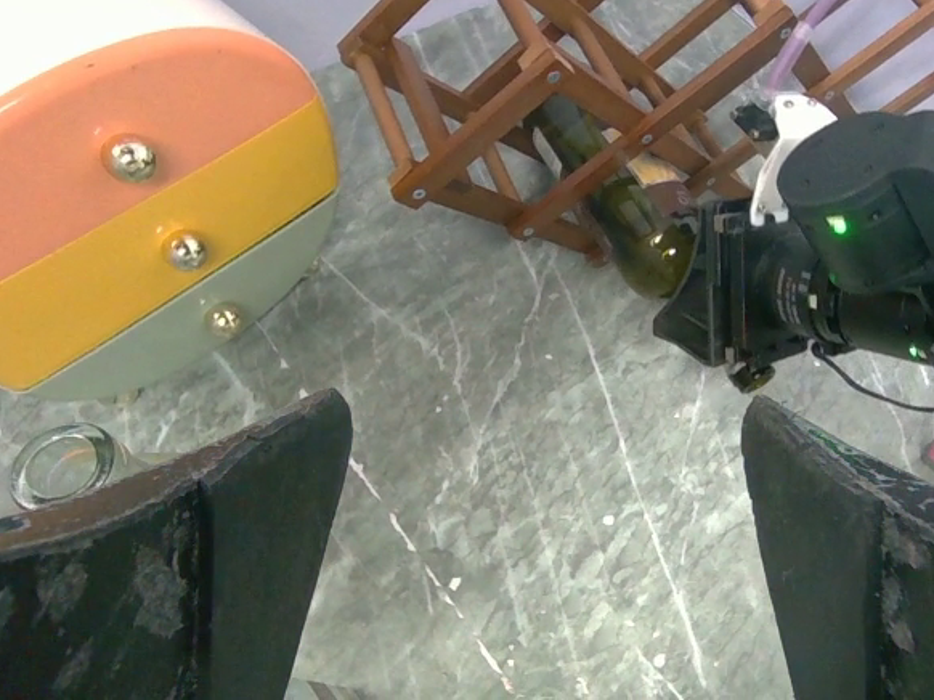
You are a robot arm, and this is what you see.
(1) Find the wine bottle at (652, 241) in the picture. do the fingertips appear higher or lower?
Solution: The fingertips are lower in the picture.
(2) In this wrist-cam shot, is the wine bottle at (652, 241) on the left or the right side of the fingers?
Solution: Right for the wine bottle at (652, 241).
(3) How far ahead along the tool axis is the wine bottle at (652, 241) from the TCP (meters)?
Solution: About 0.27 m.
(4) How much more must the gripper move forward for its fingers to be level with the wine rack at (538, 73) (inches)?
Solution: Roughly 10 in.
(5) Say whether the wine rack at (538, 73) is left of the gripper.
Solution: Yes
